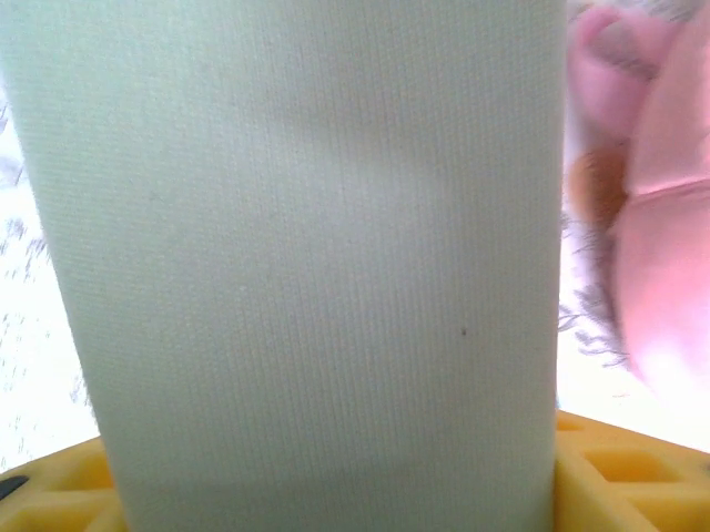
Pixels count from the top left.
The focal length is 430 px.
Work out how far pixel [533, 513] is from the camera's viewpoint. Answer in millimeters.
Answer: About 62 millimeters.
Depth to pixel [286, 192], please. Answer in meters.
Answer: About 0.051 meters.
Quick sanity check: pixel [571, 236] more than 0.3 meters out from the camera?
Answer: No.
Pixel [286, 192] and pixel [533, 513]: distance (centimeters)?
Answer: About 5.7 centimeters.
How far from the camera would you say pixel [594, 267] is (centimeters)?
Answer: About 22.3 centimeters.
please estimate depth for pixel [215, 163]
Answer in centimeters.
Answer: About 5.0 centimeters.
